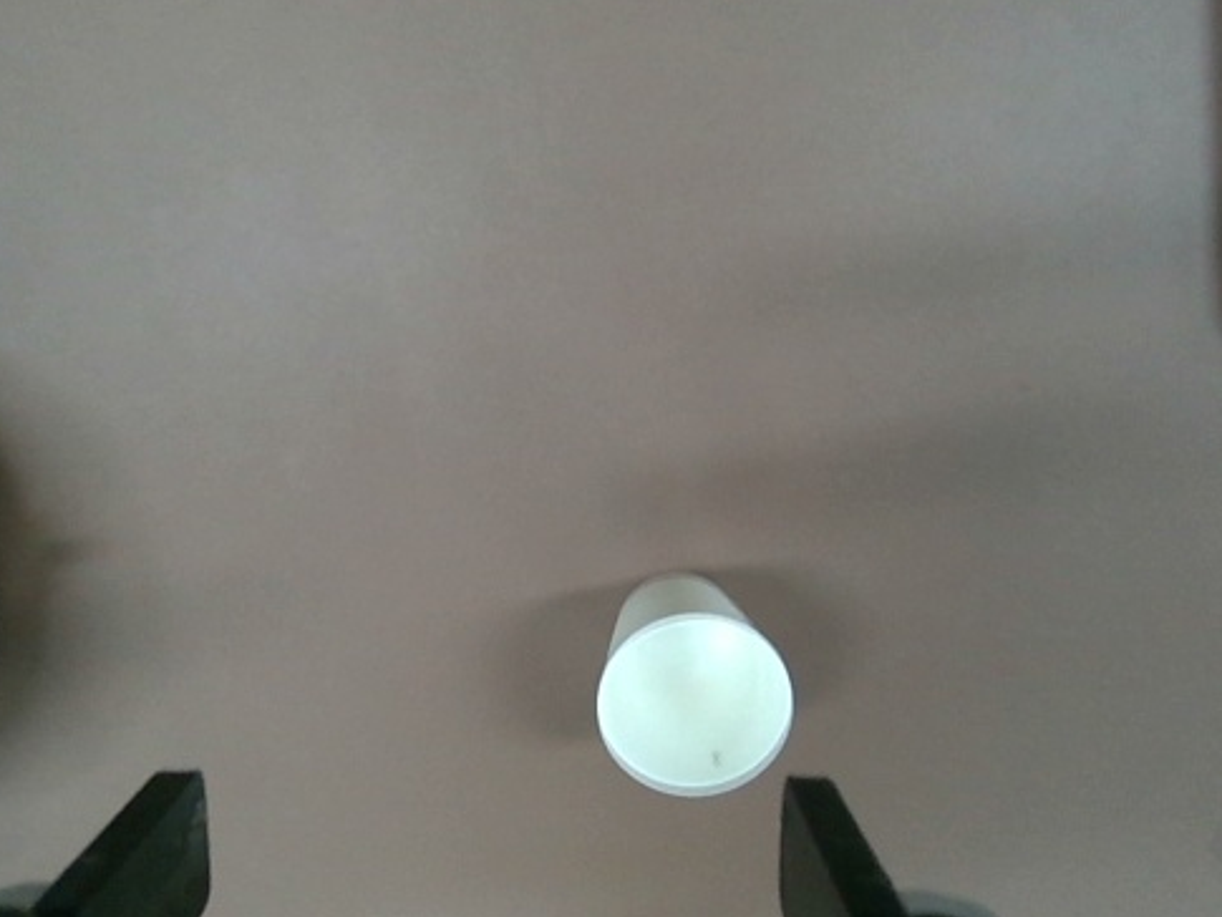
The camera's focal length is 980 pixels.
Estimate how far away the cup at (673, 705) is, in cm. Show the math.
Physical size ≈ 7.7 cm
Opposite edges: (619, 761), (752, 627)
Size in the image = √((752 - 619)² + (761 - 627)²) = 189 px
Distance from the camera = focal length · physical size / size in the image = 980 · 7.7 / 189 = 39.9 cm
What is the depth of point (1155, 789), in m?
0.480
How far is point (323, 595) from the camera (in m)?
0.475
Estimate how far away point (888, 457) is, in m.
0.452
